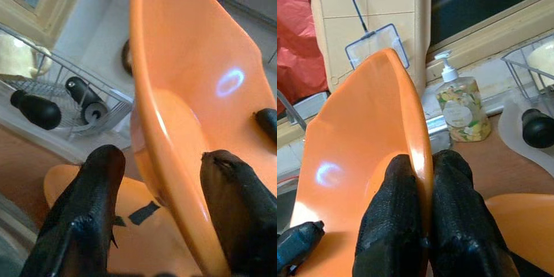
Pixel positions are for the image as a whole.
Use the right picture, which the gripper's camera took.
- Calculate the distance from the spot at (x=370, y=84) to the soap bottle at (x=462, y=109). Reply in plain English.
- Roughly 0.309 m in a straight line.
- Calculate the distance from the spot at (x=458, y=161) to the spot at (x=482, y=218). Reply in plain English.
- Roughly 0.026 m in a straight line.
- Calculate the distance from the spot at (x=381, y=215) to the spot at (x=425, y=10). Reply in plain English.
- Roughly 0.562 m in a straight line.
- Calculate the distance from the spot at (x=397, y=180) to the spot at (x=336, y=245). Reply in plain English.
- Roughly 0.168 m in a straight line.
